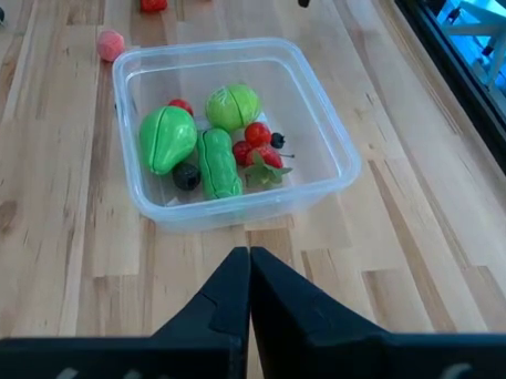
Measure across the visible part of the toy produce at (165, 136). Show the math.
True span ≈ 4.9 cm
Endpoints: (147, 115), (184, 158)
Span in pixels = √((184 - 147)² + (158 - 115)²) = 57 px
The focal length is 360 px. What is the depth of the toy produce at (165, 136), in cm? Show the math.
Distance = focal length × true span / span in pixels = 360 × 4.9 / 57 = 30.9 cm
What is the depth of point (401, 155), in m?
0.369
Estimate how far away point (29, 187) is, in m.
0.311
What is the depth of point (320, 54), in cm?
44.3
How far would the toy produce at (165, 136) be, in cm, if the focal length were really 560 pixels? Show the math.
Distance = focal length × true span / span in pixels = 560 × 4.9 / 57 = 48.1 cm
